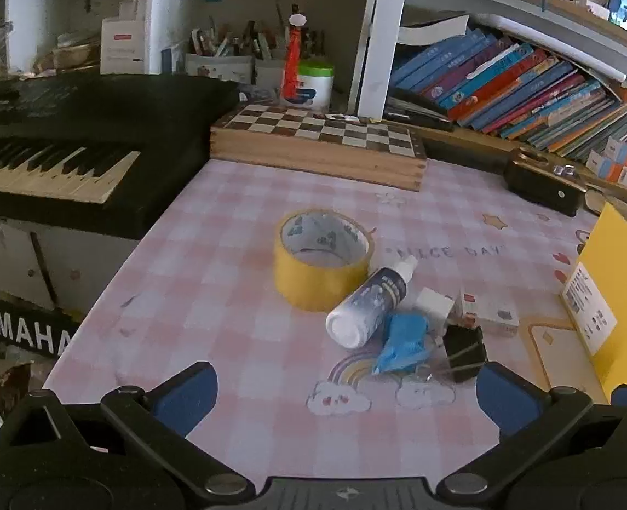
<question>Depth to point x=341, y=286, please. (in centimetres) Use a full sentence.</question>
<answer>Point x=341, y=286 sits 32 cm from the camera.</answer>
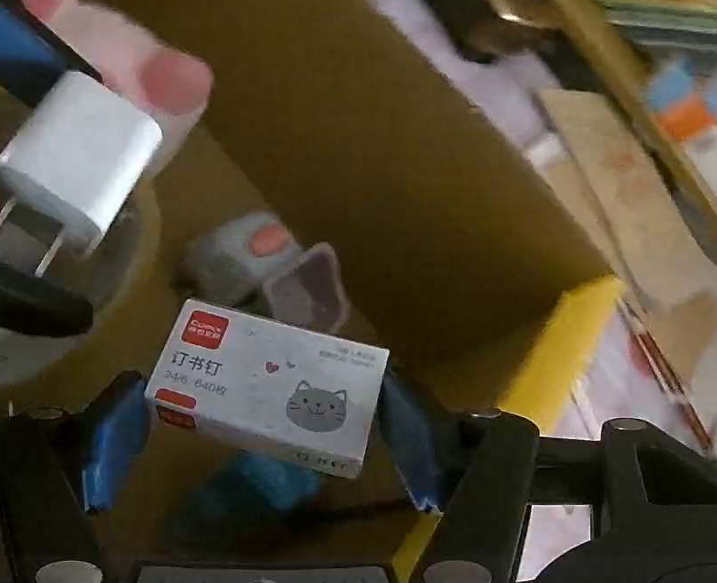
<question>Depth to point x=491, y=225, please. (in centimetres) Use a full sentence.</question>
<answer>Point x=491, y=225 sits 23 cm from the camera.</answer>
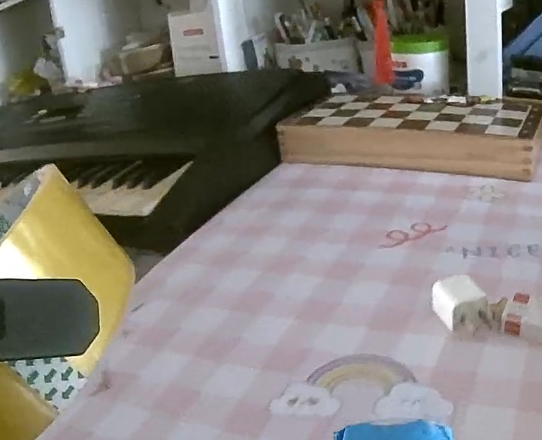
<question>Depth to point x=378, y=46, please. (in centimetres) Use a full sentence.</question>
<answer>Point x=378, y=46 sits 70 cm from the camera.</answer>
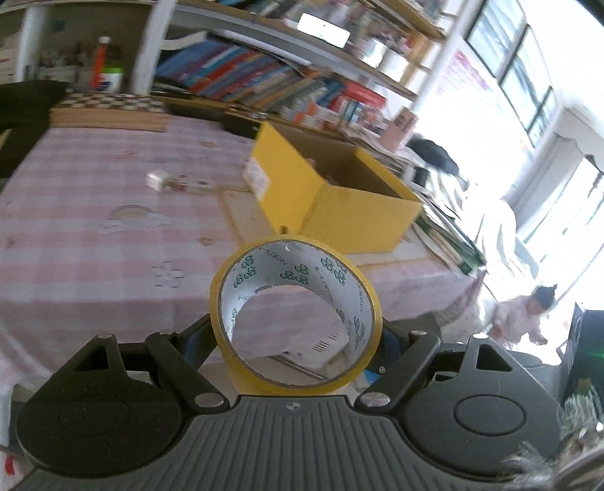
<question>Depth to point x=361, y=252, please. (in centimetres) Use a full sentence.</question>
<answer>Point x=361, y=252 sits 47 cm from the camera.</answer>
